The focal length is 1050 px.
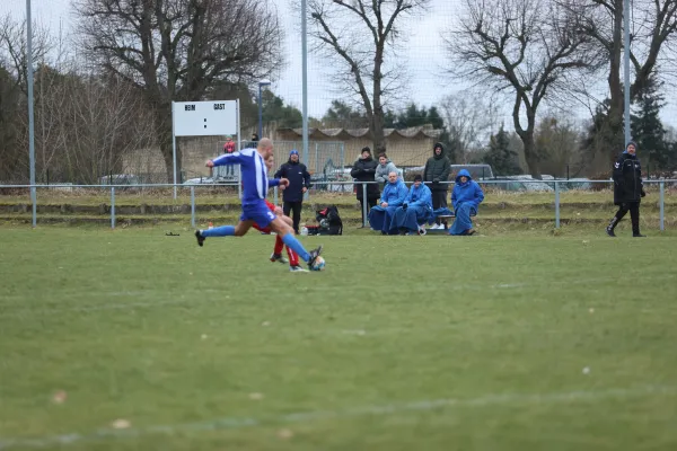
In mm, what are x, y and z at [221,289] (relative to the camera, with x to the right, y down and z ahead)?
(-1234, 674, 11070)

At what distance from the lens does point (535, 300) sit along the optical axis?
9.75m

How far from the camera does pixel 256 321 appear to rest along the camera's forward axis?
8.38 m

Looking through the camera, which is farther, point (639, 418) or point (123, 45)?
point (123, 45)

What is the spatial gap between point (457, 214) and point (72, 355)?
17.7 m

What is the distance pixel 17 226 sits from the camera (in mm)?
31469

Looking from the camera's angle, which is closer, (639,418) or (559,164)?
(639,418)

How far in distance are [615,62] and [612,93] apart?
1.81 meters

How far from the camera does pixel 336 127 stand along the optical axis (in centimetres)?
7138

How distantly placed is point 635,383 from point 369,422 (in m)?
1.75

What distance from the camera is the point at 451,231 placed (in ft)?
79.4

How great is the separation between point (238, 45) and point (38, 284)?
3680 centimetres

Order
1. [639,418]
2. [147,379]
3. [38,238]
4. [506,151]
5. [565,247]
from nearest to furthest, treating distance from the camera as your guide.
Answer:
[639,418], [147,379], [565,247], [38,238], [506,151]

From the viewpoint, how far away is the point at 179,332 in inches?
313

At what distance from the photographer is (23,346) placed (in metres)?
7.45

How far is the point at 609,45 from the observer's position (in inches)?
1550

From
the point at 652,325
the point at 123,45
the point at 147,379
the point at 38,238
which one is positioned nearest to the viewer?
the point at 147,379

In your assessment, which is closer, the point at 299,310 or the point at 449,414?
the point at 449,414

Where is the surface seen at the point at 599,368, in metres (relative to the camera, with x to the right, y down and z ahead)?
(1.59, 0.87, 6.36)

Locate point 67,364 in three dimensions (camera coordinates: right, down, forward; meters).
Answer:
(-1.73, 0.89, 6.68)

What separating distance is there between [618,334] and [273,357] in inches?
103

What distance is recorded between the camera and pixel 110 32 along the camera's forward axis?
4666 cm

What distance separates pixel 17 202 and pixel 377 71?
52.7 ft
